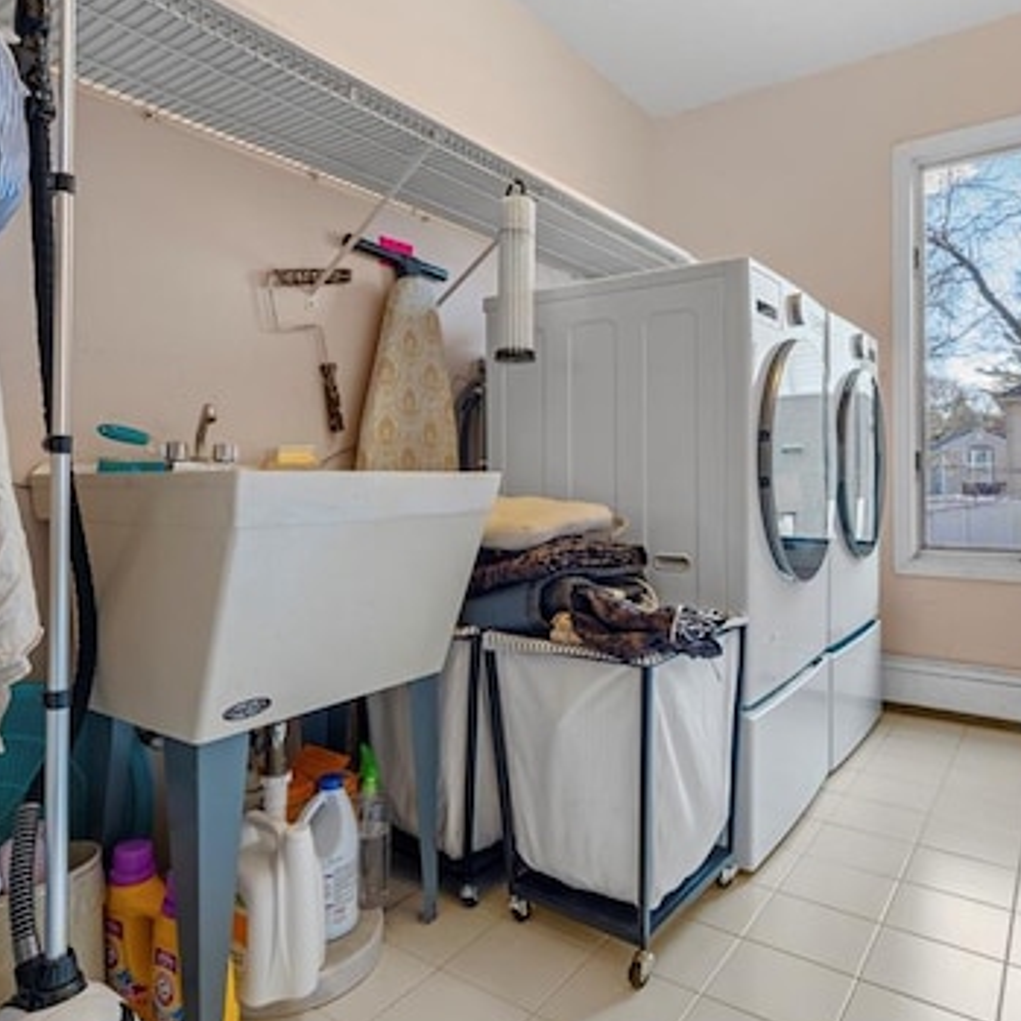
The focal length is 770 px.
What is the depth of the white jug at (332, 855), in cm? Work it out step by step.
Opposite edges: (319, 778), (351, 931)
Actual span: about 32.8 cm
Span in the image = sqrt((351 - 319)^2 + (931 - 778)^2) = 156 px
Distance from the camera = focal length * actual span / span in the image = 770 * 32.8 / 156 = 161.9 cm
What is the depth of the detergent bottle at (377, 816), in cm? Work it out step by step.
Opposite edges: (370, 744), (375, 908)
Actual span: about 38.5 cm
Span in the image = sqrt((375 - 370)^2 + (908 - 744)^2) = 164 px
Distance from the camera = focal length * actual span / span in the image = 770 * 38.5 / 164 = 180.8 cm
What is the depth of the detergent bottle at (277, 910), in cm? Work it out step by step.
Opposite edges: (261, 811), (266, 1008)
Actual span: about 36.6 cm
Span in the image = sqrt((266 - 261)^2 + (1008 - 811)^2) = 197 px
Distance from the camera = focal length * actual span / span in the image = 770 * 36.6 / 197 = 143.1 cm
